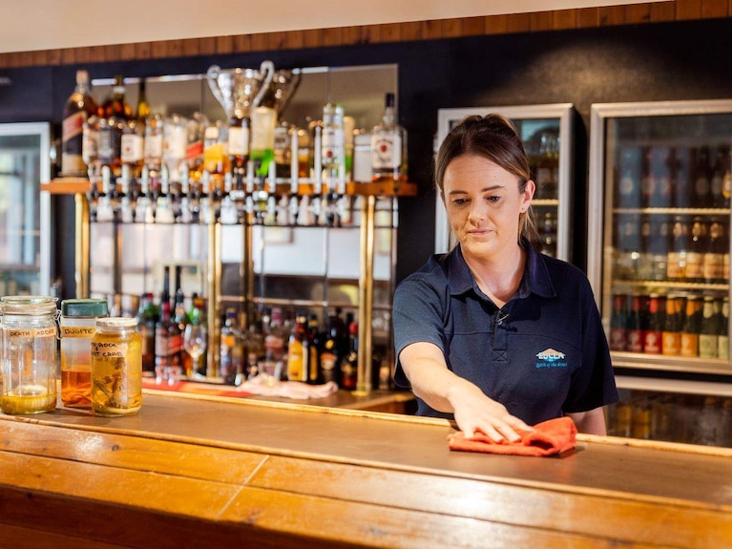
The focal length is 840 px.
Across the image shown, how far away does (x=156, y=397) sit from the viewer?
188 cm

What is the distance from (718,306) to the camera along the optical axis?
12.5 feet

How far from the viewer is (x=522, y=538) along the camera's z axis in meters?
1.14

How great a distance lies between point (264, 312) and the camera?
178 inches

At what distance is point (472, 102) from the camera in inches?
163

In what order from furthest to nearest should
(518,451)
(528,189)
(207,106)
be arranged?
(207,106) > (528,189) > (518,451)

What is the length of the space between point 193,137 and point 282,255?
2.53 ft

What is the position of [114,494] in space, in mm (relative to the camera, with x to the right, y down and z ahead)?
(-410, 357, 1369)

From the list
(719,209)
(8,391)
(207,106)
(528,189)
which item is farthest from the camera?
(207,106)

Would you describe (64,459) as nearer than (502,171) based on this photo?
Yes

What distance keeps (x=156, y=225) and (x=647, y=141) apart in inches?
106

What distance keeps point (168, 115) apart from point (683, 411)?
3094 millimetres

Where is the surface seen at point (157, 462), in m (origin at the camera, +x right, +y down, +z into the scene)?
(-0.35, 0.32, 1.42)

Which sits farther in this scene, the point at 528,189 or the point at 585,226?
the point at 585,226

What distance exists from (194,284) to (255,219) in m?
0.60

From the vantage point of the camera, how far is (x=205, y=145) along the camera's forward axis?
4.20 metres

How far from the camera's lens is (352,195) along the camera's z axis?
159 inches

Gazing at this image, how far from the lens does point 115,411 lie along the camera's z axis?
1.64m

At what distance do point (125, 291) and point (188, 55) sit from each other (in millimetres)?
1393

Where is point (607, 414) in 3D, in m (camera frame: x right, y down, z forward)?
(1.14, 0.66, 3.98)

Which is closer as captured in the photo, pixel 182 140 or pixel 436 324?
pixel 436 324

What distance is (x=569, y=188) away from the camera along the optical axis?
377 centimetres

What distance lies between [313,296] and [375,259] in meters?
0.40
